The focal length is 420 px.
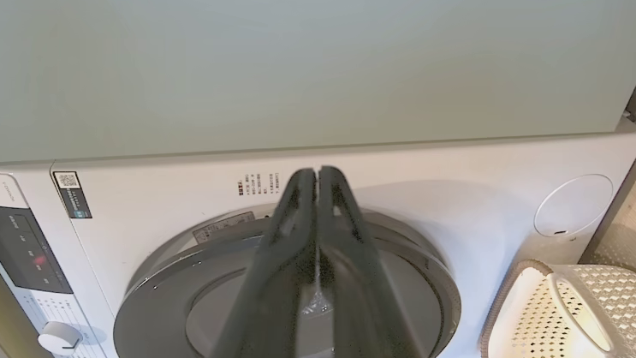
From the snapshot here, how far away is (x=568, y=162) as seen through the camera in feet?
1.606

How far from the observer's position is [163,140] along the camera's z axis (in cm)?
40.2

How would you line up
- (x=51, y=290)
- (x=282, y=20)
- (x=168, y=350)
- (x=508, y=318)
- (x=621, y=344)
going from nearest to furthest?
1. (x=282, y=20)
2. (x=621, y=344)
3. (x=51, y=290)
4. (x=168, y=350)
5. (x=508, y=318)

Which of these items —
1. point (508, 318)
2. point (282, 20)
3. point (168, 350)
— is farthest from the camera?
point (508, 318)

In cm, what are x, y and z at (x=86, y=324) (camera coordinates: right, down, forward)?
(-30.5, 19.0, 57.2)

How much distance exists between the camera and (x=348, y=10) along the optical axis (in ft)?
1.135

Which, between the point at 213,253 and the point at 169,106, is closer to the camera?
the point at 169,106

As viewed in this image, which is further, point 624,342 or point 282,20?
point 624,342

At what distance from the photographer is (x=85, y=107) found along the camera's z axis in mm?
370

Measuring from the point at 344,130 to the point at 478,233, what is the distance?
0.248 meters

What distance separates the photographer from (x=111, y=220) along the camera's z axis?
0.457 m

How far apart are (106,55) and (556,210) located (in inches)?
21.36

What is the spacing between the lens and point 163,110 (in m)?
0.383

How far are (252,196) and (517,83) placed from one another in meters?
0.299

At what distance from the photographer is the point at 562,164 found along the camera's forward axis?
1.606 feet

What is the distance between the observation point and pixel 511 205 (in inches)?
20.51

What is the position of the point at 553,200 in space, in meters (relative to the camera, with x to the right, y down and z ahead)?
(0.295, 0.028, 0.527)

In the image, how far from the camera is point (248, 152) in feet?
1.403

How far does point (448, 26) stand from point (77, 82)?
0.333 meters

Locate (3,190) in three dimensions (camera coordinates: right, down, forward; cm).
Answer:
(-31.9, 1.2, 42.2)

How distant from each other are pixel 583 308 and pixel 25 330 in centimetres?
72.2

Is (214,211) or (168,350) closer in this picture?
(214,211)

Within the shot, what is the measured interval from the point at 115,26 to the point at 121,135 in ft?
0.351
